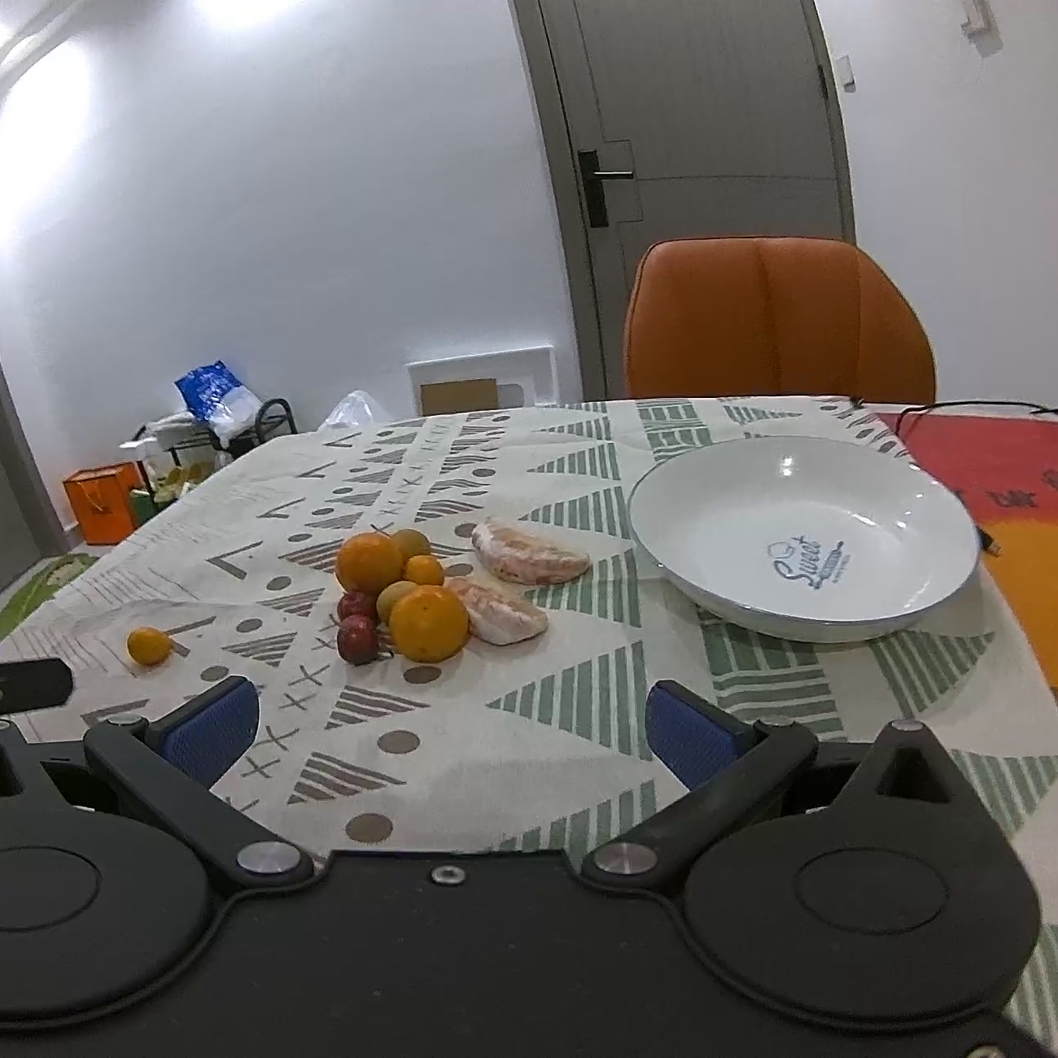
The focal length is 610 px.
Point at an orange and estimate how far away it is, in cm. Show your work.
Position in the image: (429, 622)
Opposite edges: (389, 624), (469, 624)
Size in pixels = 469 - 389 = 80 px
Physical size: about 4.0 cm
Distance from the camera = focal length * physical size / size in pixels = 610 * 4.0 / 80 = 30.5 cm
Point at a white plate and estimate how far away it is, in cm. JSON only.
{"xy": [795, 538], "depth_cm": 32.3}
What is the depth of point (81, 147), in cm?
168.9
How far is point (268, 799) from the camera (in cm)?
23.7
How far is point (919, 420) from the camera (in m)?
0.46
